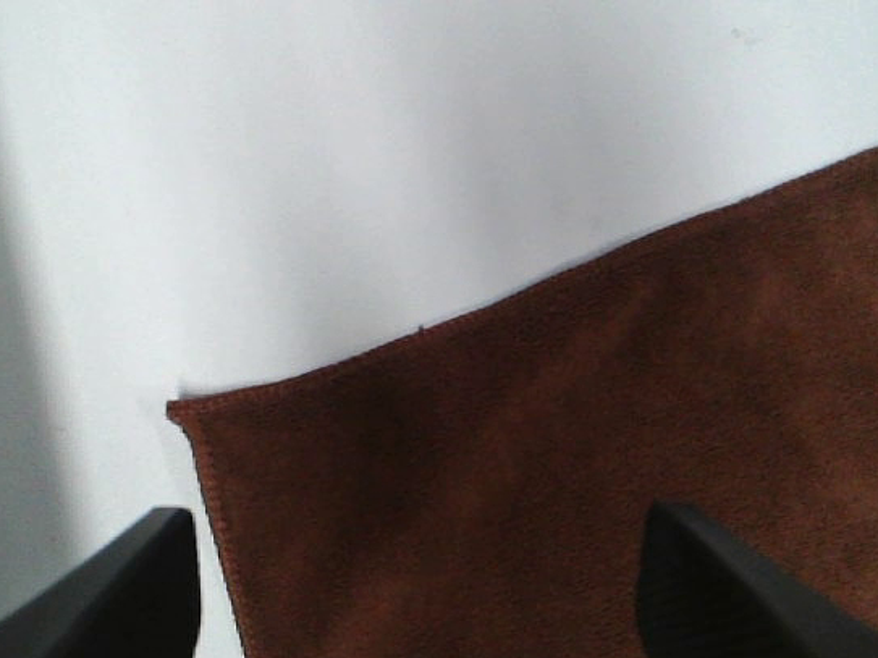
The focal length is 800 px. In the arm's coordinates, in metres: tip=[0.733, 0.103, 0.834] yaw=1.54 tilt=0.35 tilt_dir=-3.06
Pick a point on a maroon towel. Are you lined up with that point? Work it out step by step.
Maroon towel: pixel (429, 501)
Going straight down, the gripper lands at: (424, 458)
Offset right in the picture ≈ 0.001 m
Offset up in the picture ≈ -0.013 m
Picture right, in the arm's axes = (cos(yaw), sin(yaw)) = (cos(1.54), sin(1.54)) = (0.031, 1.000)
Picture up, in the arm's axes = (-sin(yaw), cos(yaw)) = (-1.000, 0.031)
Move = offset right × picture right + offset up × picture up = 0.001 × (0.031, 1.000) + (-0.013) × (-1.000, 0.031) = (0.013, 0.001) m
Target = tip + move = (0.733, 0.103) + (0.013, 0.001) = (0.746, 0.104) m
Distance to move = √(0.013² + 0.001²) = 0.013 m
Lined up (within 0.02 m)? 0.013 < 0.02, so yes
